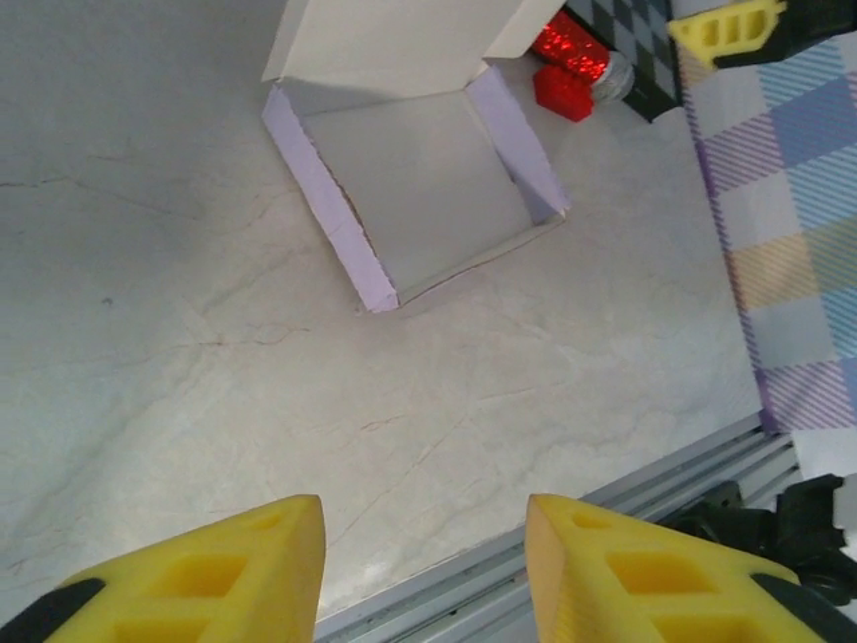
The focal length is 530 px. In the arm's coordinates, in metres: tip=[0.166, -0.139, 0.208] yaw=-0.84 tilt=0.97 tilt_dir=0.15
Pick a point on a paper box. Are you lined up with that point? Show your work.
Paper box: pixel (409, 146)
Where the gripper would land if it went straight down: (155, 504)
Gap right in the picture ≈ 0.135 m
Gap up in the picture ≈ 0.245 m
Picture right, in the arm's axes = (cos(yaw), sin(yaw)) = (cos(-0.84), sin(-0.84)) = (0.667, -0.745)
Picture up, in the arm's axes = (-sin(yaw), cos(yaw)) = (0.745, 0.667)
Move = gap right * picture right + gap up * picture up = 0.135 * (0.667, -0.745) + 0.245 * (0.745, 0.667) = (0.273, 0.063) m
New position = tip + move = (0.166, -0.139) + (0.273, 0.063) = (0.439, -0.076) m
Length of the move = sqrt(0.273^2 + 0.063^2) = 0.280 m
Lined up (within 0.02 m)? 0.280 >= 0.02, so no
